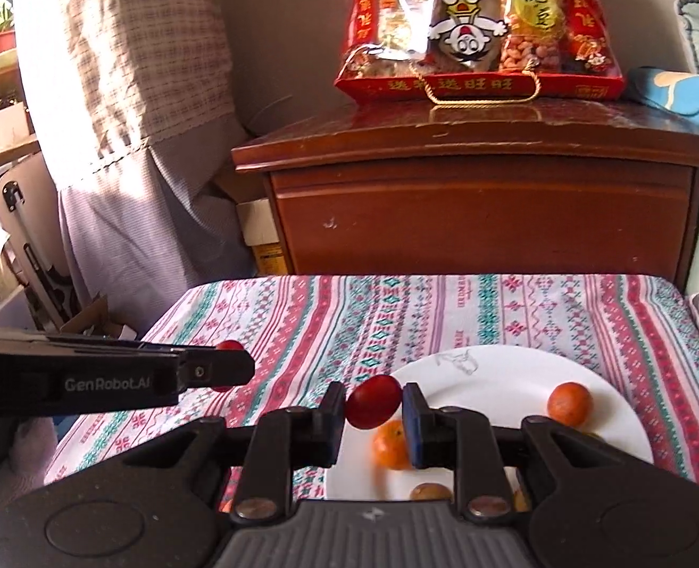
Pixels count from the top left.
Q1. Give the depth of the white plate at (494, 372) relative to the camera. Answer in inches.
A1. 10.7

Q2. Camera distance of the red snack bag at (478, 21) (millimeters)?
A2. 401

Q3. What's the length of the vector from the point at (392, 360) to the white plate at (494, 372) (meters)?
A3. 0.082

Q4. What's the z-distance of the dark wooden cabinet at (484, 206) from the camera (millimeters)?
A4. 347

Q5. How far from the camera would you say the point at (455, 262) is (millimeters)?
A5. 386

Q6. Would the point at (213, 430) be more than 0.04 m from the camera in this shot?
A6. Yes.

